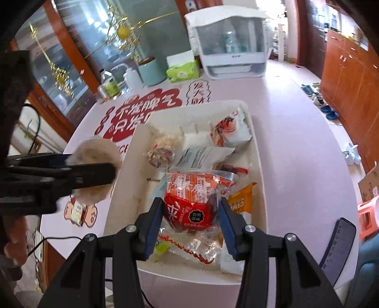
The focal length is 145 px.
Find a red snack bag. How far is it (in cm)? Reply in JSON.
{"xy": [189, 201], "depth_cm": 10.0}
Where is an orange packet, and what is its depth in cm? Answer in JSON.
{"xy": [241, 200], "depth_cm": 18.2}
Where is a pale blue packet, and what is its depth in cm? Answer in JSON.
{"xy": [201, 155], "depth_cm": 24.8}
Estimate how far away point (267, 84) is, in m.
0.419
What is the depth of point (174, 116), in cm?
32.3
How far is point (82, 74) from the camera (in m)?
0.578
